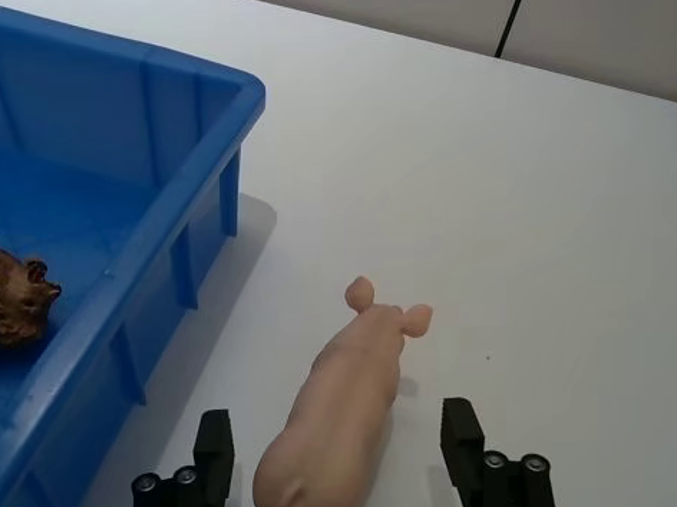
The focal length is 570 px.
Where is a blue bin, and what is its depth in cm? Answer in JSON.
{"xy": [85, 148], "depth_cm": 27.1}
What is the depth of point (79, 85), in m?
0.246
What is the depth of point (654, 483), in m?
0.213
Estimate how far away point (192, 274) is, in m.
0.216
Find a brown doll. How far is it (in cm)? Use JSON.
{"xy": [314, 473], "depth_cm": 14.8}
